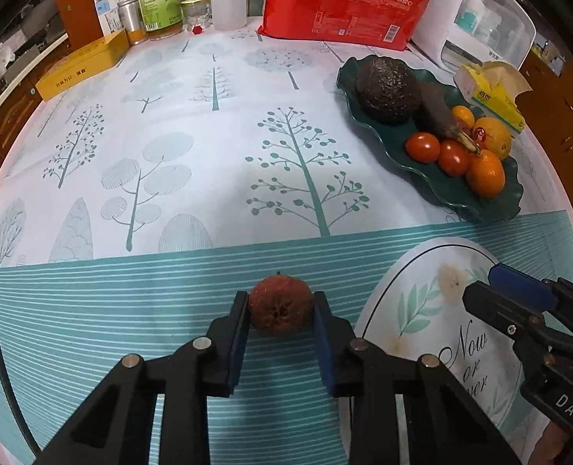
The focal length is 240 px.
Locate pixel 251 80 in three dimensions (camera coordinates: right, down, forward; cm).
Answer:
(-3.5, -15.9, 21.2)

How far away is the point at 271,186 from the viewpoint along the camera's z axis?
15.8cm

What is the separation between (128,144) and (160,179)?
0.06 m

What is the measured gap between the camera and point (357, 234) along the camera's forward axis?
14.9 centimetres

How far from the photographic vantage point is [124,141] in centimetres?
16.8

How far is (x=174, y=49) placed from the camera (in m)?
0.25

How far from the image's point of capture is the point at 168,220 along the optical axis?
141mm

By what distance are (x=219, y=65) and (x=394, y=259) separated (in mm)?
274

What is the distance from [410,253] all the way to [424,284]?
23mm

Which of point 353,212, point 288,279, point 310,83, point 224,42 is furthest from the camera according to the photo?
point 224,42

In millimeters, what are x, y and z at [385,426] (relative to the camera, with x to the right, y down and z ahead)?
(26, 48, 41)

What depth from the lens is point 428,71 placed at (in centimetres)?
23.3

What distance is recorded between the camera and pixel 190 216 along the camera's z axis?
0.14 metres

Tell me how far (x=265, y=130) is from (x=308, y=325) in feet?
0.48

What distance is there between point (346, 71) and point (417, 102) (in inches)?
3.12

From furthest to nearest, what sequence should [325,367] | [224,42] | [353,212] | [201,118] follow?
1. [224,42]
2. [201,118]
3. [353,212]
4. [325,367]

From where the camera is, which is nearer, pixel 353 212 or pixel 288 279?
pixel 288 279

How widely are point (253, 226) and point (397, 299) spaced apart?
100mm

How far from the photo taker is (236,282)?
0.13m

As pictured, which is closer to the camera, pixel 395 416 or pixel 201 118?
pixel 395 416

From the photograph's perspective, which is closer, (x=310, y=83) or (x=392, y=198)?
(x=392, y=198)

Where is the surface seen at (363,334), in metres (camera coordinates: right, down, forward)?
(0.045, 0.058, 0.124)

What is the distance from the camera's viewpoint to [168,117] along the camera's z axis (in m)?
0.18
